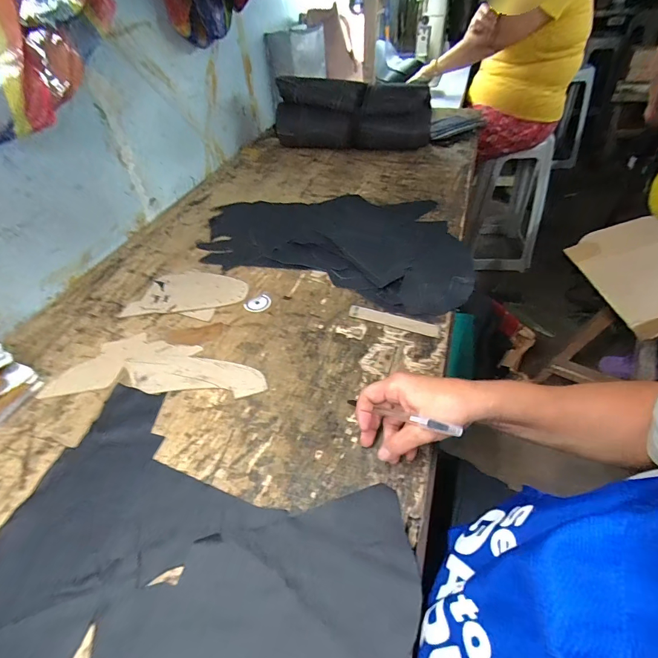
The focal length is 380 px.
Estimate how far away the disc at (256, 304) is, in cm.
57.8
